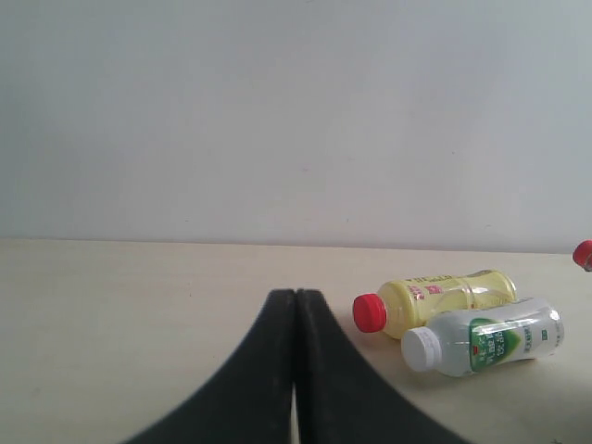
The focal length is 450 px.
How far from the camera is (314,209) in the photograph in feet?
2.364

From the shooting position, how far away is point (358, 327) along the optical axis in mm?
513

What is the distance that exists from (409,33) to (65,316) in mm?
565

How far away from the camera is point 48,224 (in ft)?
2.182

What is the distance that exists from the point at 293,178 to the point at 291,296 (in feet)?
1.931

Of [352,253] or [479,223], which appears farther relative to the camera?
[479,223]

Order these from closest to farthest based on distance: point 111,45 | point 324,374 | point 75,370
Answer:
point 324,374 < point 75,370 < point 111,45

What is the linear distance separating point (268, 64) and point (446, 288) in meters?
0.372

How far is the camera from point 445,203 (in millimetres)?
754

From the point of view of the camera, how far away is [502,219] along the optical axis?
30.84 inches

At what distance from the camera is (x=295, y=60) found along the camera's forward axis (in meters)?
0.625

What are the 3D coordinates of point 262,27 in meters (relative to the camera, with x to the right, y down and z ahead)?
(-0.045, -0.260, 0.601)

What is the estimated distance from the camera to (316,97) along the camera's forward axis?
2.135 feet

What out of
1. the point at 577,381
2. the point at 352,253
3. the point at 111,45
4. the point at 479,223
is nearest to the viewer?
the point at 577,381

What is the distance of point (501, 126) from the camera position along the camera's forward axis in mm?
714

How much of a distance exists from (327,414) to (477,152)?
0.731 meters

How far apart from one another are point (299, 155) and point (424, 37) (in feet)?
0.796

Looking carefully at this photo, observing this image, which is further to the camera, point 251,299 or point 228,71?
point 228,71

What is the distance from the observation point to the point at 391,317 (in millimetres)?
500

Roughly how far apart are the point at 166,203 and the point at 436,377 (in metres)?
0.436

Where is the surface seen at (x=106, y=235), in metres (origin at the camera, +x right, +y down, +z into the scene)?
(-0.283, 0.020, 0.684)

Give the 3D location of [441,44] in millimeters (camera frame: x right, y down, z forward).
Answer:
(208, -254, 648)

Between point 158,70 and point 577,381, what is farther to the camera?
point 158,70
